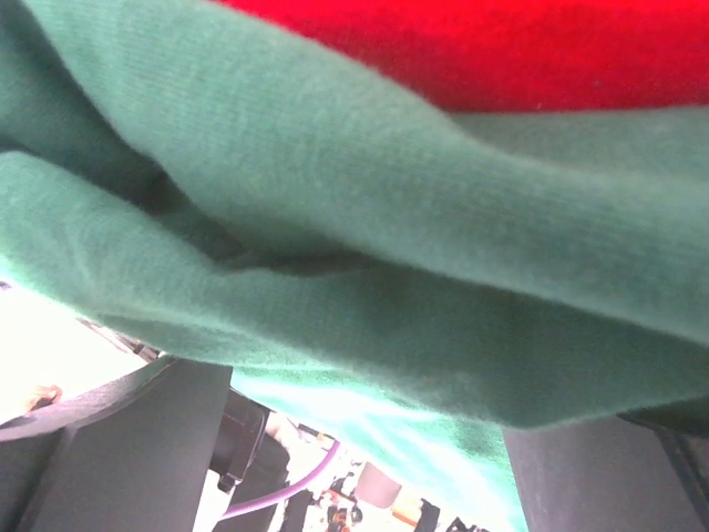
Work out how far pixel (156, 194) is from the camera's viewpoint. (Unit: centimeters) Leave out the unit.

8.0

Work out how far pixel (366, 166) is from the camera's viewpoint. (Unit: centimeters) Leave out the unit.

5.7

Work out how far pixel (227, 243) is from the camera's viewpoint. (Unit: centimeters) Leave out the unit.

7.7

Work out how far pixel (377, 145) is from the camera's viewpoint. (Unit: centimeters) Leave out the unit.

5.7

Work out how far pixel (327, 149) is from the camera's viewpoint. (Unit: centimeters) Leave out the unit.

5.8

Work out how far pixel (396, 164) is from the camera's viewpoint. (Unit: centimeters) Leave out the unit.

5.7

